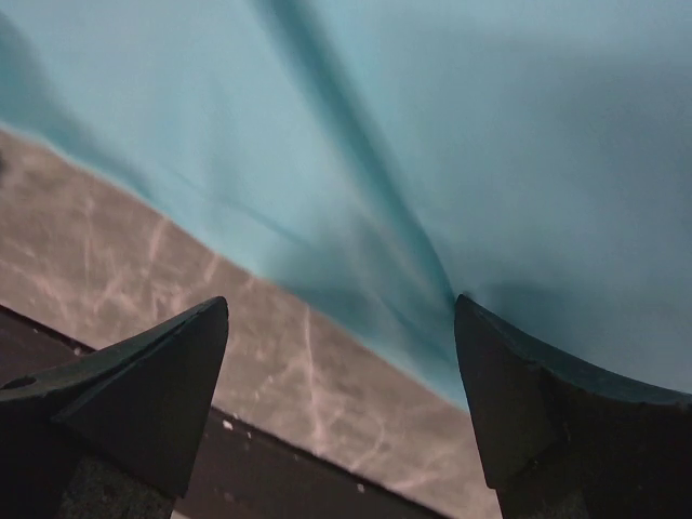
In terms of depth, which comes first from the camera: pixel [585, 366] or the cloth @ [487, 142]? Pixel [585, 366]
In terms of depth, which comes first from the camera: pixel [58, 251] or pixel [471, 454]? Pixel [471, 454]
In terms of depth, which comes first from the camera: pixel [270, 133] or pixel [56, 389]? Pixel [56, 389]
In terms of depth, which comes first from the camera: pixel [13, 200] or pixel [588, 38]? Pixel [588, 38]
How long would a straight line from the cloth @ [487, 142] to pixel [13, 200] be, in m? 0.227 meters
